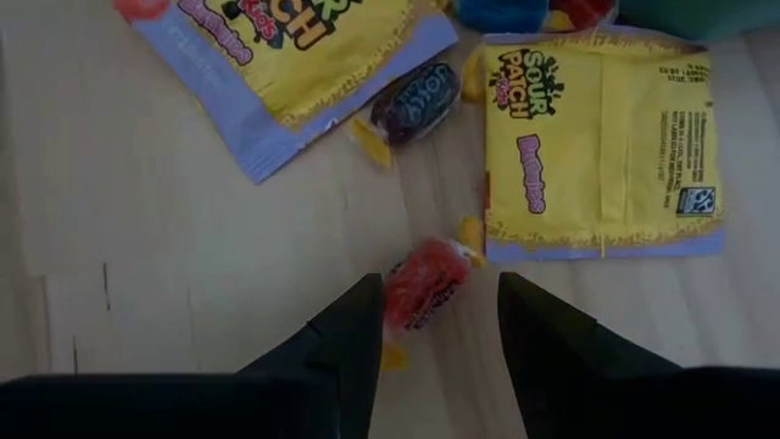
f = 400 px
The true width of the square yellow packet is 74 mm.
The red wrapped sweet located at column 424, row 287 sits 111 mm from the camera.
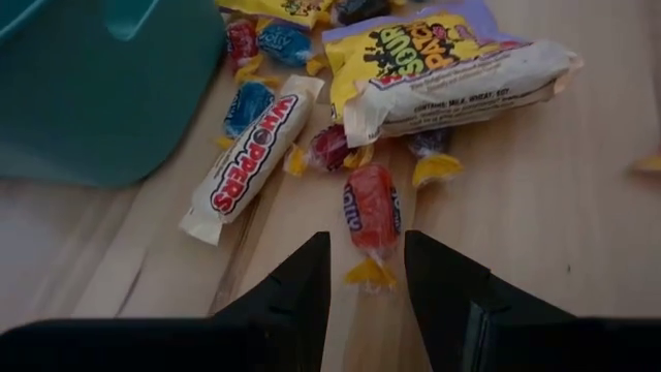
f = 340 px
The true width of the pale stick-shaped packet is 19 mm.
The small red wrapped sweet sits 116 mm from the camera.
